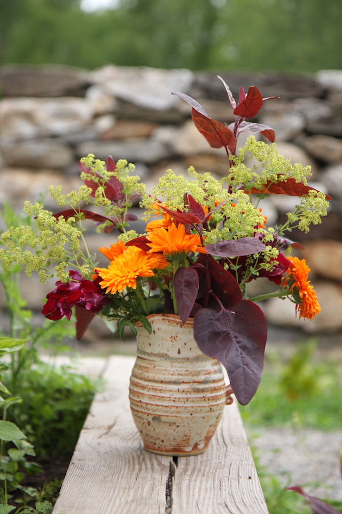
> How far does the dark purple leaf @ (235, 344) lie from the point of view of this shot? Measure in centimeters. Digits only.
77.2
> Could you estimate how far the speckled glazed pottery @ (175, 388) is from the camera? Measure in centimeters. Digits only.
81.8
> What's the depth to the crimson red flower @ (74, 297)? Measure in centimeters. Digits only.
78.4
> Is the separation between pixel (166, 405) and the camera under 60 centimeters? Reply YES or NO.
NO
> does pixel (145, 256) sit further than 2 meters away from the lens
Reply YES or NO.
NO
